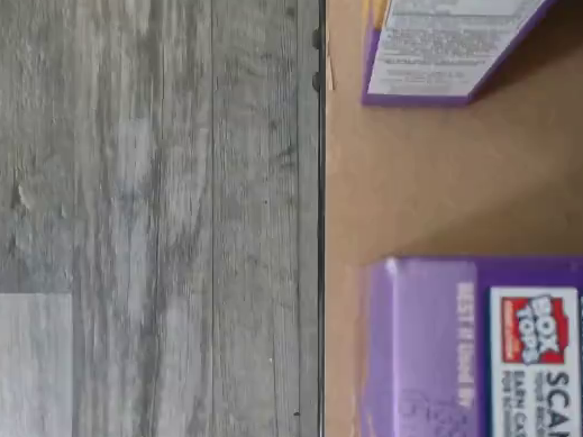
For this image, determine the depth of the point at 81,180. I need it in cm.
38
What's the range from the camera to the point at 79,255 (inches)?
15
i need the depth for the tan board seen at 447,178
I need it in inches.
12
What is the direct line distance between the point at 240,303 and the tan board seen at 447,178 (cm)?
14
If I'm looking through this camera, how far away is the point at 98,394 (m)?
0.37
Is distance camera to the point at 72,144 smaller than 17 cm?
no
